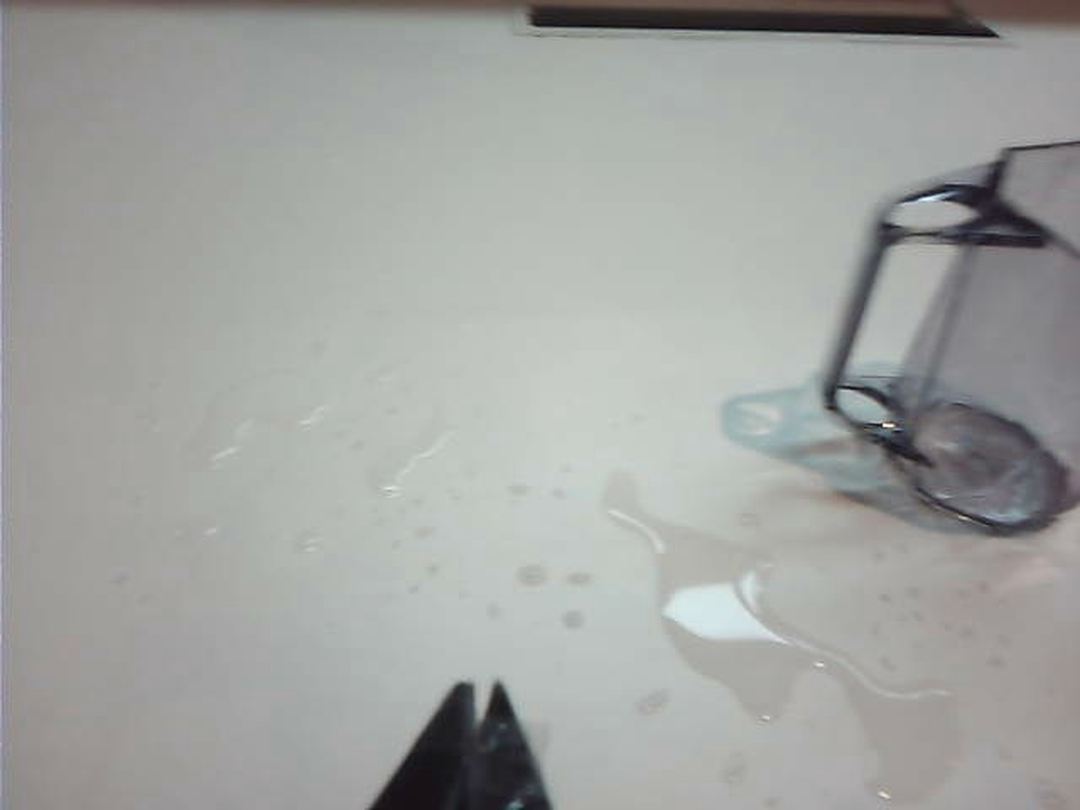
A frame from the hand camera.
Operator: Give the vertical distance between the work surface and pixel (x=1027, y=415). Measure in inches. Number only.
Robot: 2.0
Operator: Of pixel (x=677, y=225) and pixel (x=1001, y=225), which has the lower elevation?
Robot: pixel (x=677, y=225)
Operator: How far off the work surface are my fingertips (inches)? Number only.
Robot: 4.2
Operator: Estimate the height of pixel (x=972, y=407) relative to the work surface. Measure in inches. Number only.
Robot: 1.8
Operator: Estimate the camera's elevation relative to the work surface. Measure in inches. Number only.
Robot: 7.9
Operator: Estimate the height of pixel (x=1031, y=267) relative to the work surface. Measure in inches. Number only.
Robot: 3.7
